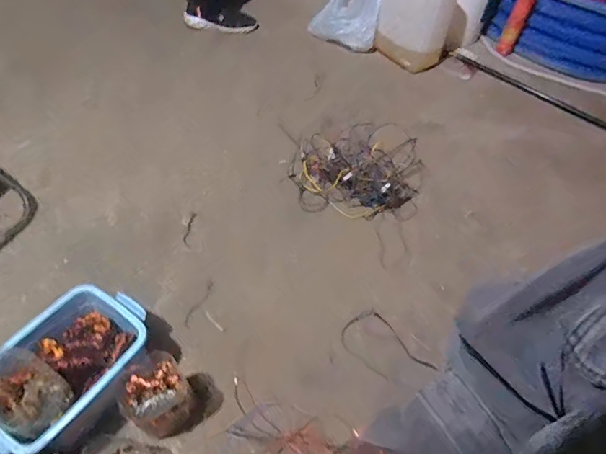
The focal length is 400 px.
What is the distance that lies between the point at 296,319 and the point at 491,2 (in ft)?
4.50

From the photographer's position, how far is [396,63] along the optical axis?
1.57 m

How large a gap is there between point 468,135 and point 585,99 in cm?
64.3

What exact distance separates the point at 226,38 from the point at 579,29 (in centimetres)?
138.4

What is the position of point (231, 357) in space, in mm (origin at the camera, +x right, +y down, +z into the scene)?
(-159, 288, 890)

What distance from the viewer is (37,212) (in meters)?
1.10

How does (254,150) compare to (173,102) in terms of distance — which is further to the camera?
(173,102)

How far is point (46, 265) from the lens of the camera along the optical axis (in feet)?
3.25

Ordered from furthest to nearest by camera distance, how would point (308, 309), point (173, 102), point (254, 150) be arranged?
point (173, 102) > point (254, 150) > point (308, 309)

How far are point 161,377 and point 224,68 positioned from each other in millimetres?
1274

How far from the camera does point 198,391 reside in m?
0.82

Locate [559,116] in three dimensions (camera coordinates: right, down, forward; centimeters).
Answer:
(91.4, -39.5, 143.5)

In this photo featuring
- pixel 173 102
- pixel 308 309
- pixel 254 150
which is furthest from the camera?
pixel 173 102

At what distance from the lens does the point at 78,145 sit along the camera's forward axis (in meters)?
1.27

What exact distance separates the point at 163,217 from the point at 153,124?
494 mm

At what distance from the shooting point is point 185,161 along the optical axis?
4.238 feet

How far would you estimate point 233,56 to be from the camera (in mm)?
1639

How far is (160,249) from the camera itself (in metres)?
1.04

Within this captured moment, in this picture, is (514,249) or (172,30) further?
(172,30)

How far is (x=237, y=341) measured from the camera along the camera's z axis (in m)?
0.91

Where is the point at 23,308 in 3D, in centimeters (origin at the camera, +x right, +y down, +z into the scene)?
(-63.6, 18.6, 91.7)

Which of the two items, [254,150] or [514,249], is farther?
[254,150]

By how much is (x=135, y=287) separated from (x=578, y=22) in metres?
1.81
